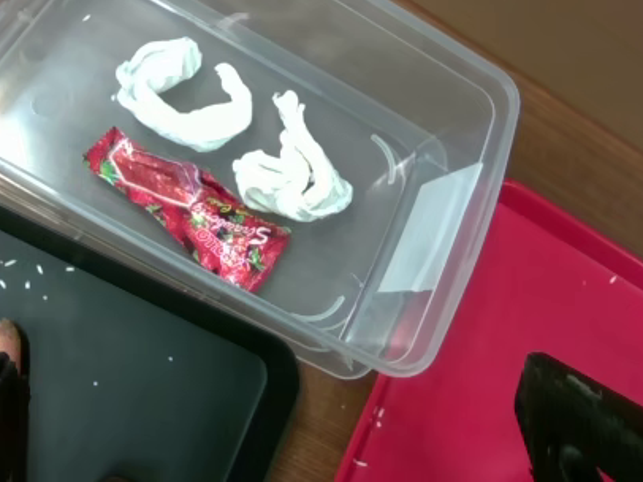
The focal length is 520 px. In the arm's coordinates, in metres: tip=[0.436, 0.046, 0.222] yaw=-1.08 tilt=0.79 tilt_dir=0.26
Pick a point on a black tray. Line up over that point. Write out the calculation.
Black tray: at (167, 381)
Spot straight below the gripper: (182, 367)
Gap right in the picture ≈ -0.009 m
Gap up in the picture ≈ -0.008 m
Picture right, in the arm's axes = (cos(yaw), sin(yaw)) = (cos(-1.08), sin(-1.08)) = (0.471, -0.882)
Picture up, in the arm's axes = (-sin(yaw), cos(yaw)) = (0.882, 0.471)
Move = gap right × picture right + gap up × picture up = -0.009 × (0.471, -0.882) + (-0.008) × (0.882, 0.471) = (-0.011, 0.004) m
New position = tip + move = (0.436, 0.046) + (-0.011, 0.004) = (0.425, 0.050) m
Length of the move = √((-0.011)² + 0.004²) = 0.012 m
Lined up to begin with (within 0.02 m)? 0.012 < 0.02, so yes
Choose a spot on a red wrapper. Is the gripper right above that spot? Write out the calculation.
Red wrapper: at (230, 238)
Spot straight below the gripper: (182, 367)
Gap right in the picture ≈ 0.024 m
Gap up in the picture ≈ 0.077 m
Picture right, in the arm's axes = (cos(yaw), sin(yaw)) = (cos(-1.08), sin(-1.08)) = (0.471, -0.882)
Picture up, in the arm's axes = (-sin(yaw), cos(yaw)) = (0.882, 0.471)
Move = gap right × picture right + gap up × picture up = 0.024 × (0.471, -0.882) + 0.077 × (0.882, 0.471) = (0.079, 0.015) m
New position = tip + move = (0.436, 0.046) + (0.079, 0.015) = (0.515, 0.061) m
Length of the move = √(0.079² + 0.015²) = 0.080 m
Lined up (within 0.02 m)? 0.080 ≥ 0.02, so no
